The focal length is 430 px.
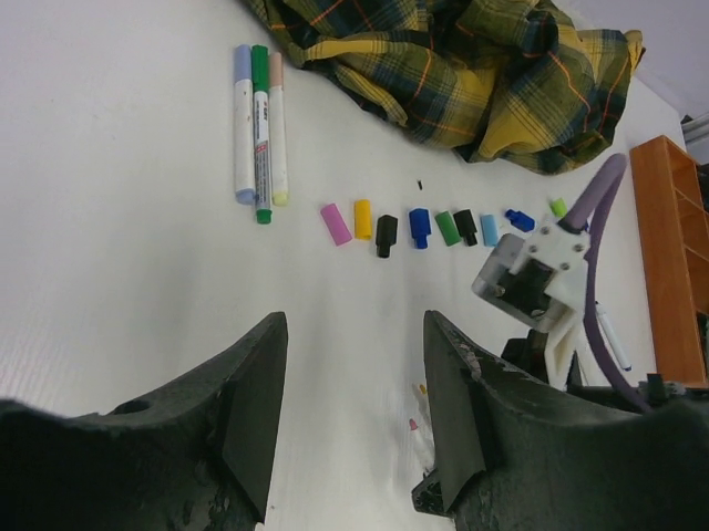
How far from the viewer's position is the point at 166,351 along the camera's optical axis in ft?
0.806

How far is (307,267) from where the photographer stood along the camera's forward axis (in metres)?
0.307

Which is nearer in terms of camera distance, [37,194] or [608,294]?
[37,194]

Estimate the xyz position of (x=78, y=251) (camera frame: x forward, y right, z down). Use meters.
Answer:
(0.234, -0.155, -0.007)

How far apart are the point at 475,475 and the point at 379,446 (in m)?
0.235

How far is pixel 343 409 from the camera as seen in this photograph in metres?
0.294

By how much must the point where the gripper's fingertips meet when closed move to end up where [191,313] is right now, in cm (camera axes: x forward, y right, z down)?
(10.9, -9.9, 1.0)

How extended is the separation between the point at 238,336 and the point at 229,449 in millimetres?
196

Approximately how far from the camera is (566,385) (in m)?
0.209

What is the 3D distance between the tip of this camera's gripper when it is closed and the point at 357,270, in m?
0.180

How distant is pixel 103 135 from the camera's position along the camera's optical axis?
0.840 ft

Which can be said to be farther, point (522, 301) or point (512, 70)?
point (512, 70)

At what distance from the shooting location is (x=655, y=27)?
644 millimetres

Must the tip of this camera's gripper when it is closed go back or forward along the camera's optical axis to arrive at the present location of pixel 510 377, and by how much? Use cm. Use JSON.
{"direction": "back", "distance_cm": 6.0}

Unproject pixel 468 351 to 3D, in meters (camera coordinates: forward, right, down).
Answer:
(0.106, 0.026, 0.021)

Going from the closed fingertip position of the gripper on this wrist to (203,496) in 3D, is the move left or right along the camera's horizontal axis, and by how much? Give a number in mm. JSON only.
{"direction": "left", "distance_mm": 23}

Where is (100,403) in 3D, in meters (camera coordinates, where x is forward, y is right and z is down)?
(0.223, -0.136, 0.072)

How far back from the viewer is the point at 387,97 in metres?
0.352

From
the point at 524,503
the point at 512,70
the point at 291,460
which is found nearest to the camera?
the point at 524,503

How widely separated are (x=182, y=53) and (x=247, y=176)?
100 mm

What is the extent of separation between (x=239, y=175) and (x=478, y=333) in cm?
23.7

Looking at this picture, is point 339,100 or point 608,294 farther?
point 608,294

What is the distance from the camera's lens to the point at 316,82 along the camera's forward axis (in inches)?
13.93

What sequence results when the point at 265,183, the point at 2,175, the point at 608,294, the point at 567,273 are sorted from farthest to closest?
the point at 608,294 → the point at 265,183 → the point at 2,175 → the point at 567,273

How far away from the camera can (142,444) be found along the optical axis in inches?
1.92

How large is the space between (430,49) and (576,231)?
0.756 ft
